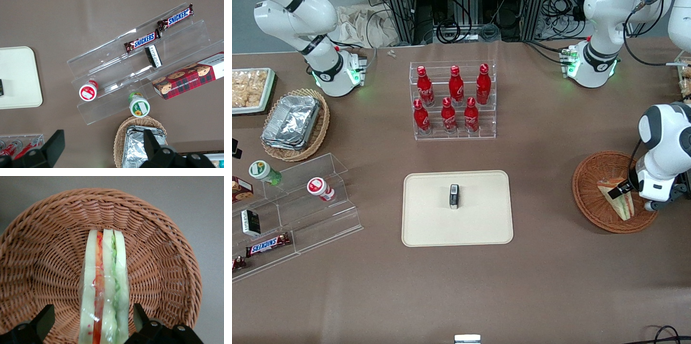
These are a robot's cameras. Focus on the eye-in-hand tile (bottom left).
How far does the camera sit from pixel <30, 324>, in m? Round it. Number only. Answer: 0.11
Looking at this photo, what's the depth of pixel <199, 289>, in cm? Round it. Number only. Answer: 18
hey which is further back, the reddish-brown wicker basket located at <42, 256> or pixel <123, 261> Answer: reddish-brown wicker basket located at <42, 256>
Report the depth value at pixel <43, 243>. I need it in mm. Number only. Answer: 207
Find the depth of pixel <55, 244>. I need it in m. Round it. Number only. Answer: 0.21
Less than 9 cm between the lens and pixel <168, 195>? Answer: no
